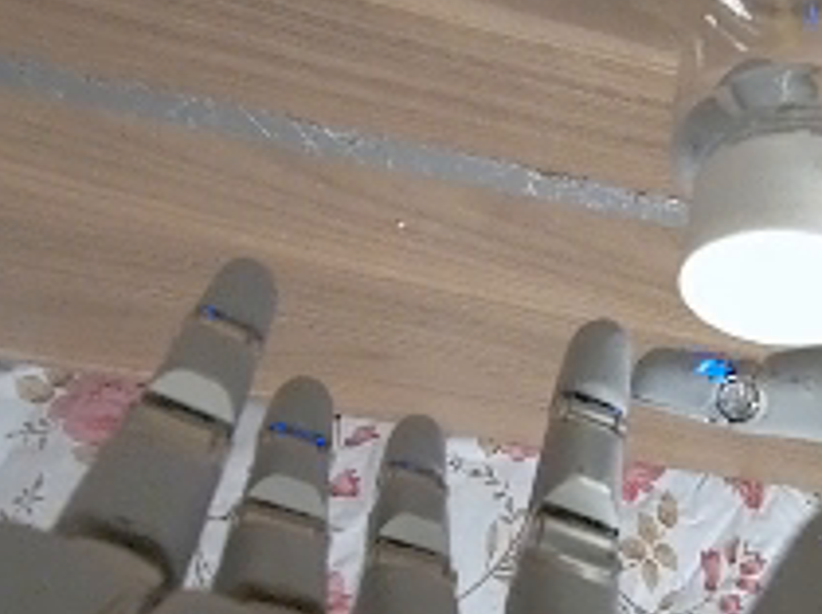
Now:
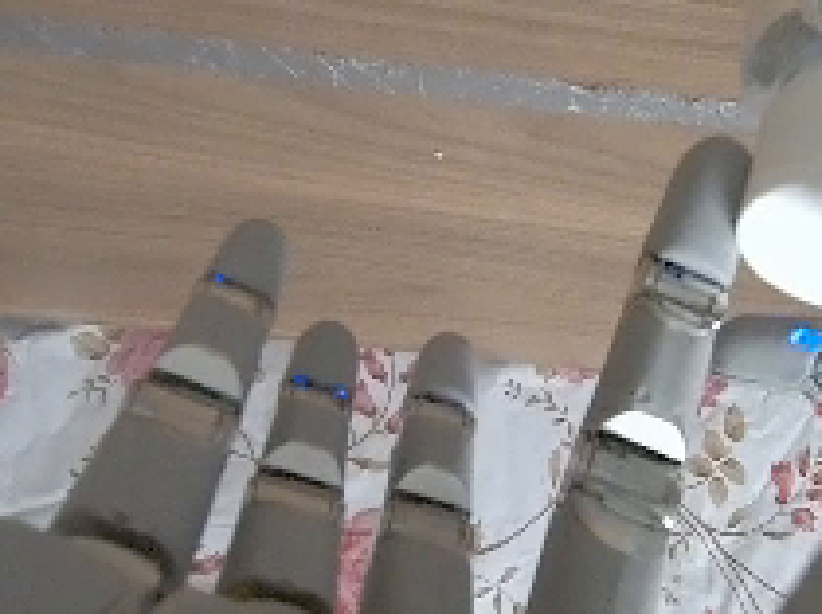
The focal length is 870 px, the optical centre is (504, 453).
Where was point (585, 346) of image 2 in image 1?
[527, 423]
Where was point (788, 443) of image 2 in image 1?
[718, 532]
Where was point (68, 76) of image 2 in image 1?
[47, 118]
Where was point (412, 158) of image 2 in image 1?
[375, 226]
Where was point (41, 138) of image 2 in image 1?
[12, 176]
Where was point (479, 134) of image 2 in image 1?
[440, 209]
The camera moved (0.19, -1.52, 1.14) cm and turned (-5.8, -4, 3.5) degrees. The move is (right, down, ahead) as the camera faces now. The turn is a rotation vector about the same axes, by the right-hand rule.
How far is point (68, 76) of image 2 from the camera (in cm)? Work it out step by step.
In image 1: (47, 118)
Lens distortion: small, but non-square pixels can throw off triangulation
Depth by eye ≈ 36.0 cm
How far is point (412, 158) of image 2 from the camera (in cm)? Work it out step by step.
In image 1: (375, 226)
Lens distortion: small, but non-square pixels can throw off triangulation
Depth by eye ≈ 40.8 cm
